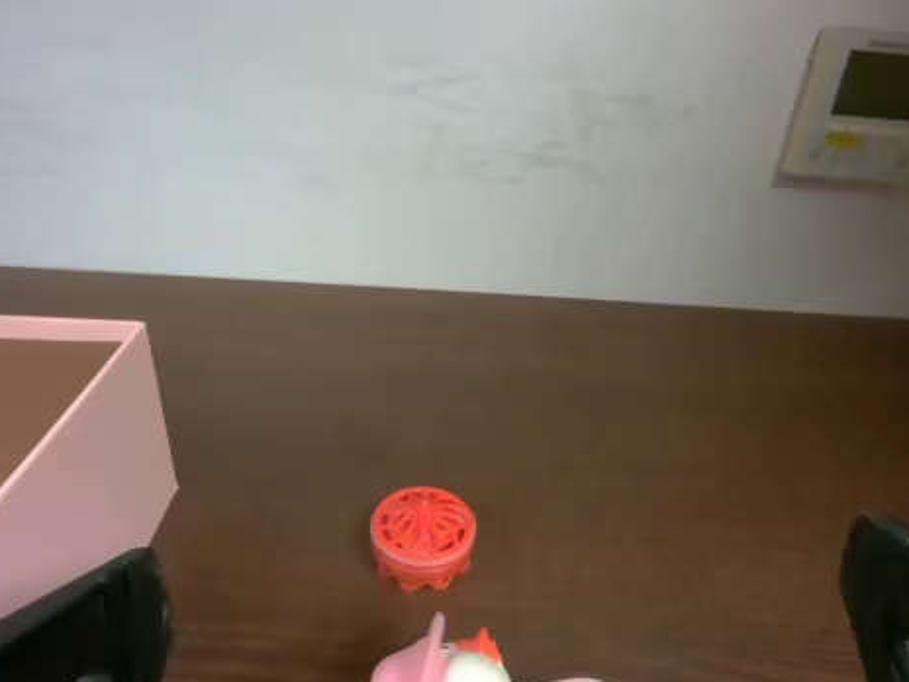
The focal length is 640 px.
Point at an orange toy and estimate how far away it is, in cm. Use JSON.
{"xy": [422, 520], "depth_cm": 31.2}
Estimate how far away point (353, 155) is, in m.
0.56
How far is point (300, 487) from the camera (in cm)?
36.1
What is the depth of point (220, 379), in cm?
45.2
